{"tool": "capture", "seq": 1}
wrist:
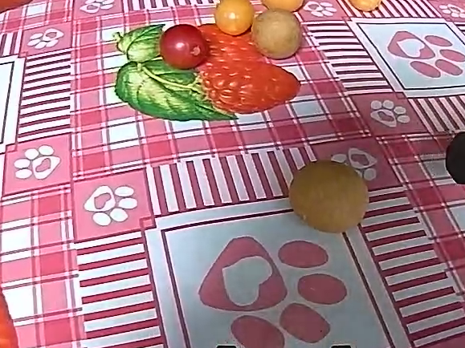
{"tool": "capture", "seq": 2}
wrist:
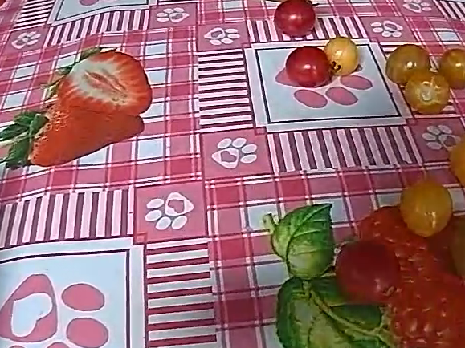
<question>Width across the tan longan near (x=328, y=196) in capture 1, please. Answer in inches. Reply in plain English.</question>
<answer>I'd estimate 1.1 inches.</answer>
